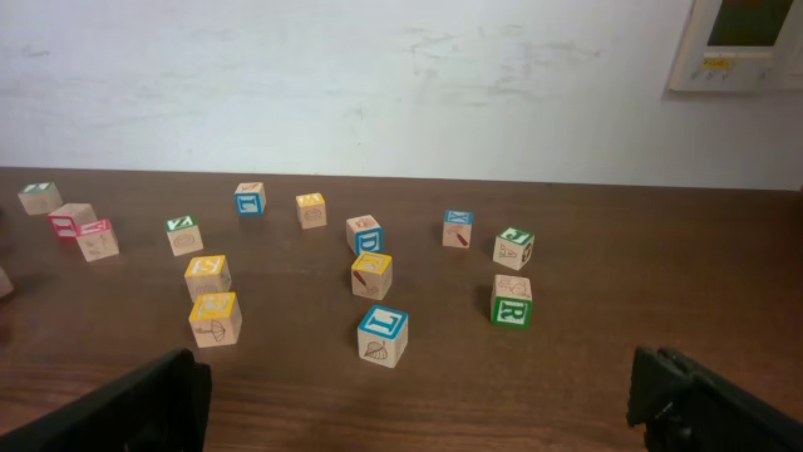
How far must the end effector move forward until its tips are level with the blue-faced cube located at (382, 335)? Projected onto the approach axis, the distance from the fingertips to the blue-faced cube located at (382, 335) comes to 0.166 metres.
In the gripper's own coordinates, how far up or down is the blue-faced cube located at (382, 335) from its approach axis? The TCP, moving up or down in the end effector's frame to center on the blue-faced cube located at (382, 335), needs to go 0.127 metres down.
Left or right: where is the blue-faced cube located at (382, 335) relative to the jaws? Horizontally, the blue-faced cube located at (382, 335) is offset from the gripper to the left.
